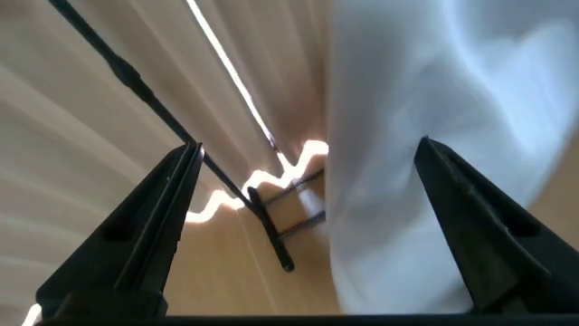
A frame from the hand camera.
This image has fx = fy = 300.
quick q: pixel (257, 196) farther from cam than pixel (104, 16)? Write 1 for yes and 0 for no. 1
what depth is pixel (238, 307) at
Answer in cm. Approximately 105.6 centimeters.
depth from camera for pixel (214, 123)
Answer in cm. Approximately 96.4 centimeters.
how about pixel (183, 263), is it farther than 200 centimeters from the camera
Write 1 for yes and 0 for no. 0
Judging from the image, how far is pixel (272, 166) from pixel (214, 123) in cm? Approximately 31.2 centimeters.
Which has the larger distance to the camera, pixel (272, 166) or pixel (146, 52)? Pixel (272, 166).
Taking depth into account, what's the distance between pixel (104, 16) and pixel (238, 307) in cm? Approximately 95.7 centimeters.
